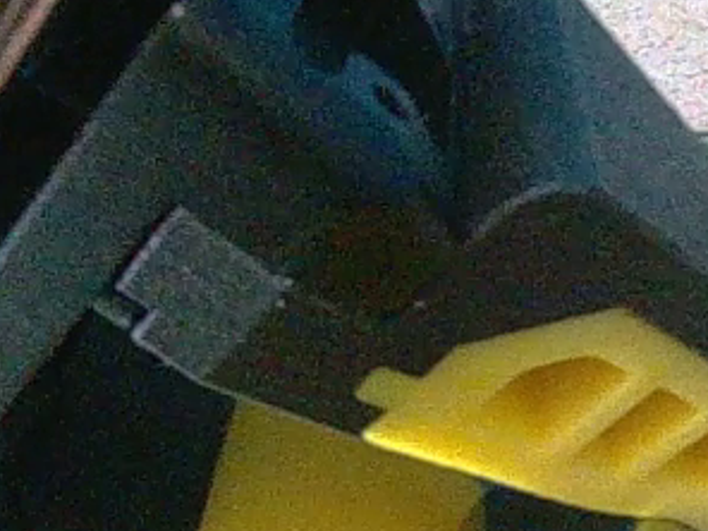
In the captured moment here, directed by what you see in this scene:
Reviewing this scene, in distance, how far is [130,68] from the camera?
5.0cm

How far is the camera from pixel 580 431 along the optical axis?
2.86 inches

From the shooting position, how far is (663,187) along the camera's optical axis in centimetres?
6.7

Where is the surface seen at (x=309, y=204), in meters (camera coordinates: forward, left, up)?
(0.053, 0.002, 0.003)

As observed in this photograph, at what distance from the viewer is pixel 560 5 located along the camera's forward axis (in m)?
0.086

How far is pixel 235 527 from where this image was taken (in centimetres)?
9.2

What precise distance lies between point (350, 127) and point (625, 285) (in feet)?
0.071

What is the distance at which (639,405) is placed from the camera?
76 mm

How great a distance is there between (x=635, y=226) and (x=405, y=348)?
0.65 inches

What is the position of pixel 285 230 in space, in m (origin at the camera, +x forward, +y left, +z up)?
(0.054, 0.004, 0.002)

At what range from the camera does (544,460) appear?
7.4cm

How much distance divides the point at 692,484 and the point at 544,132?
0.133 ft

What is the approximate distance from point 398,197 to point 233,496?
0.168ft

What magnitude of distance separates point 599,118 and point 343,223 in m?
0.024

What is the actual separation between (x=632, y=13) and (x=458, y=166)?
35.1cm

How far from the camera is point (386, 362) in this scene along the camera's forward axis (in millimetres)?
62

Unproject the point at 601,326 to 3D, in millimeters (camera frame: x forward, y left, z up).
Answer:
(63, -17, -4)

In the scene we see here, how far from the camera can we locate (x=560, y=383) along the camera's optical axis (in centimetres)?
7.2

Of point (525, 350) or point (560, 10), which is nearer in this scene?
point (525, 350)

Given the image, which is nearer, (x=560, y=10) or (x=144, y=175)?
(x=144, y=175)

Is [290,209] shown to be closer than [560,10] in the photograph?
Yes
